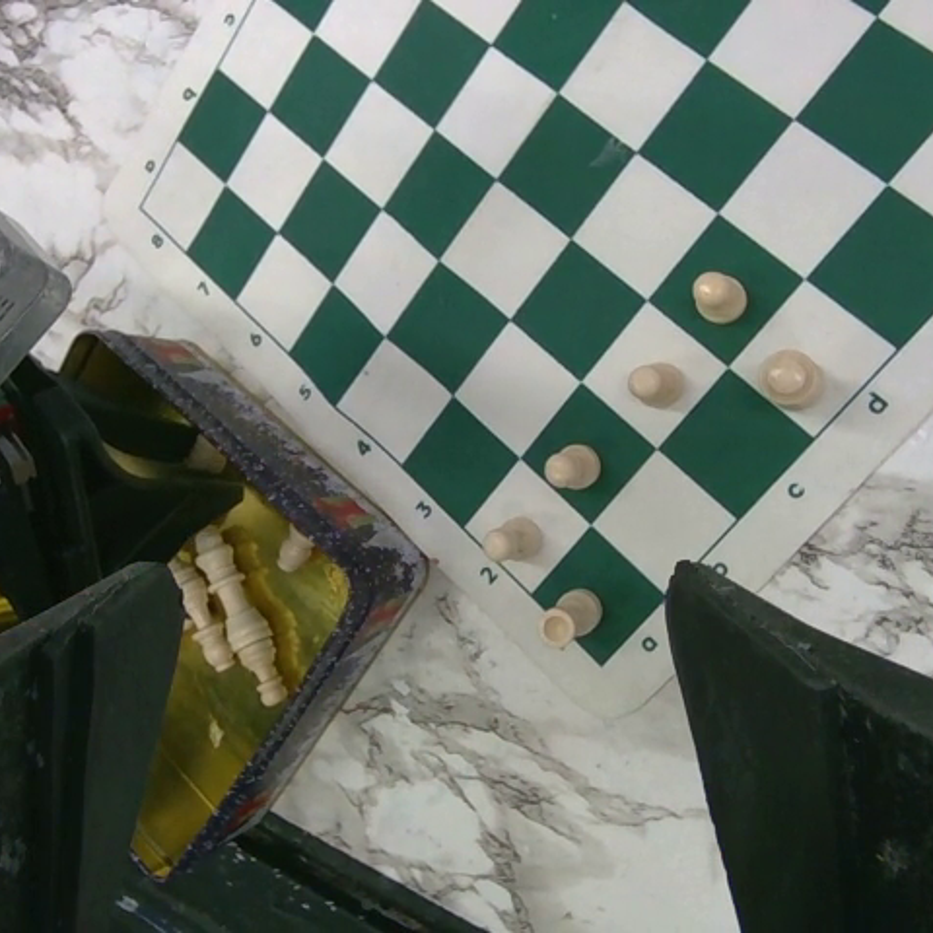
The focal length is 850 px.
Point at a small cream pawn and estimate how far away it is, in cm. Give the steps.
Position in the image: (574, 617)
Edge pixels: (546, 643), (594, 595)
Size in the image = √((594 − 546)² + (643 − 595)²) = 68 px
Physical size ≈ 2.5 cm
Distance = focal length × physical size ÷ size in the image = 850 × 2.5 ÷ 68 = 31.2 cm
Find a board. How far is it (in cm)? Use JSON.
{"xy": [436, 189], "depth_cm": 33.1}
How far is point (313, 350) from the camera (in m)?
0.360
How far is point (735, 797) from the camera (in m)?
0.113
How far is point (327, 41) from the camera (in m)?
0.349
